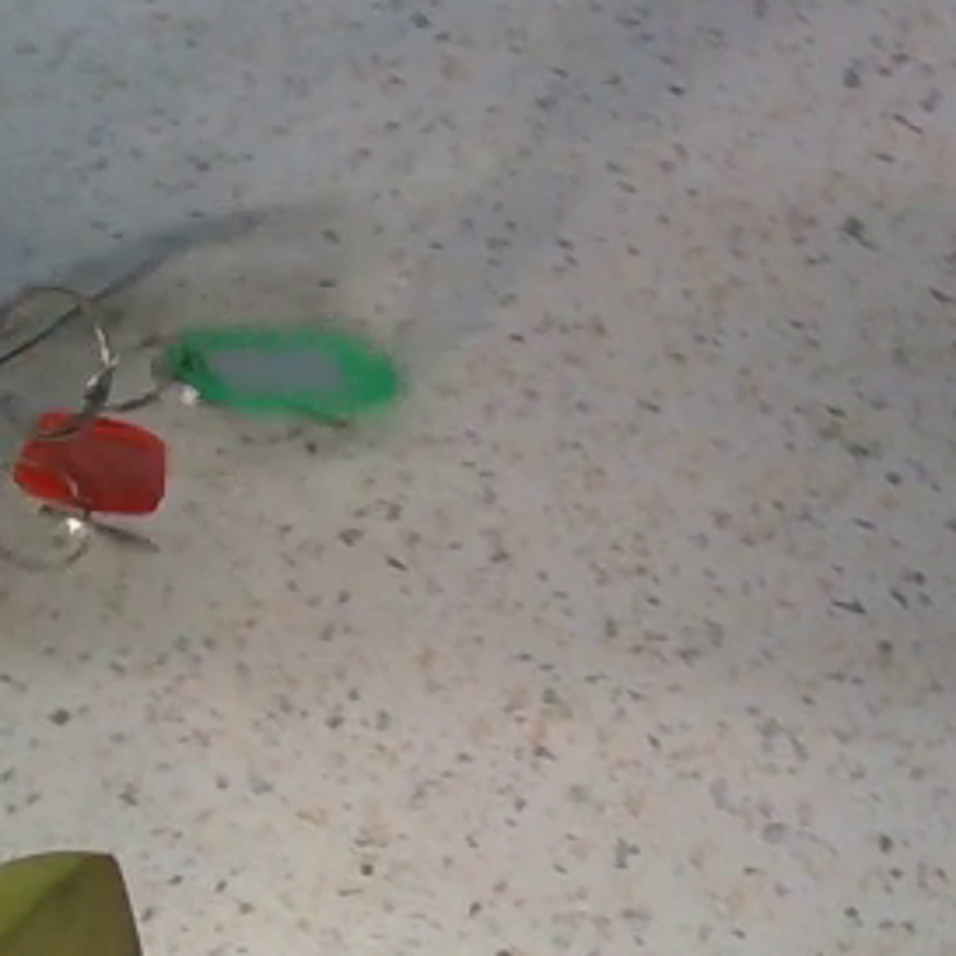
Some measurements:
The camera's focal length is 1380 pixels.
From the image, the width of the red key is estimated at 20 millimetres.
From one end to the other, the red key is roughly 32 millimetres.
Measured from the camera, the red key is 278 millimetres away.
